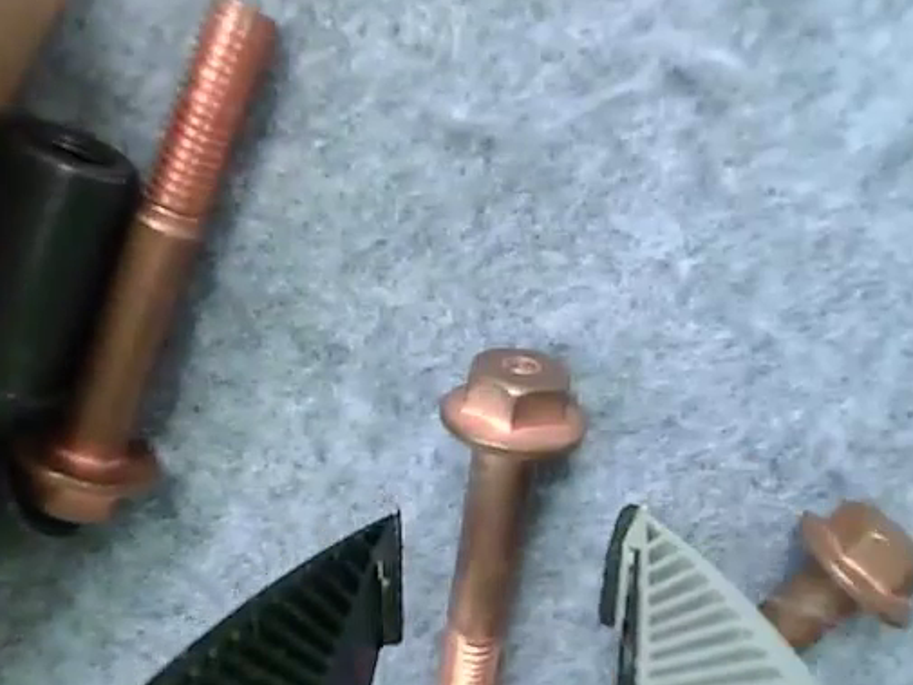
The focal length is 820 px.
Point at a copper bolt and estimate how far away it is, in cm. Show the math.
Pixel: (98, 465)
Edges: (64, 520), (276, 28)
Size in the image = √((276 − 64)² + (520 − 28)²) = 536 px
True size ≈ 7.1 cm
Distance from the camera = focal length × true size ÷ size in the image = 820 × 7.1 ÷ 536 = 10.9 cm
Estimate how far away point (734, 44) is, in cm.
9.7
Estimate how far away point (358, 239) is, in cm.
10.7
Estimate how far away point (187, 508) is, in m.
0.126
